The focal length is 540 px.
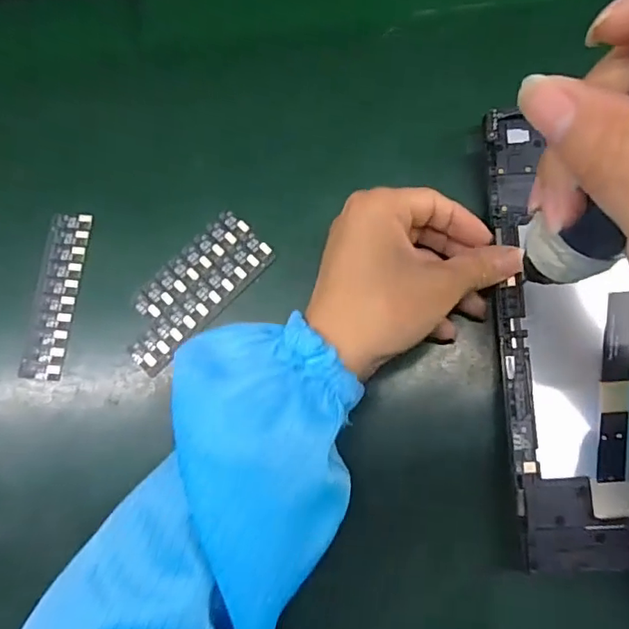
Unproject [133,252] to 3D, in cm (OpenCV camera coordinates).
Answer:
(-10.6, -3.8, 35.2)

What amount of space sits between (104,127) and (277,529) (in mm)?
274

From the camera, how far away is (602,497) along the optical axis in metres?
0.256

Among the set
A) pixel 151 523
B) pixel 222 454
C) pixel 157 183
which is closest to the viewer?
pixel 222 454

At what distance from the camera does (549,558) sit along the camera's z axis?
0.250 meters

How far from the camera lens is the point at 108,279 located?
347 millimetres

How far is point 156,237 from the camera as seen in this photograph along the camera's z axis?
14.05 inches

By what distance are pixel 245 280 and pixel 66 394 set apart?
0.119 meters

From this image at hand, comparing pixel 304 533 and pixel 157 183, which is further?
pixel 157 183

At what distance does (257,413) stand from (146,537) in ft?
0.232

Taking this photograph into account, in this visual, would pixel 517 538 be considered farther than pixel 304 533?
Yes

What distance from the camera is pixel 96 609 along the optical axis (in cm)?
23.4

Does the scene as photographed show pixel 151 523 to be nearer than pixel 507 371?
Yes

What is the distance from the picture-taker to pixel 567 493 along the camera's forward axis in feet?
0.827

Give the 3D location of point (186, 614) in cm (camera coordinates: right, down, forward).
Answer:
(-4.8, 11.8, 23.1)

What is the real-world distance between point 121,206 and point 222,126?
0.083 meters

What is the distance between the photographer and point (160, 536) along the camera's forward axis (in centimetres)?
23.8

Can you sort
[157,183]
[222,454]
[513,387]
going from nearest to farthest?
1. [222,454]
2. [513,387]
3. [157,183]

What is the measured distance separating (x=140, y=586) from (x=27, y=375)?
0.531 ft

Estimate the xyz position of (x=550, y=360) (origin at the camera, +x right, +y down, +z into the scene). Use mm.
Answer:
(161, 31, 350)

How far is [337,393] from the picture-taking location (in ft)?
0.765

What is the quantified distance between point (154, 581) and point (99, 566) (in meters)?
0.026

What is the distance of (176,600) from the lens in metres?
0.231
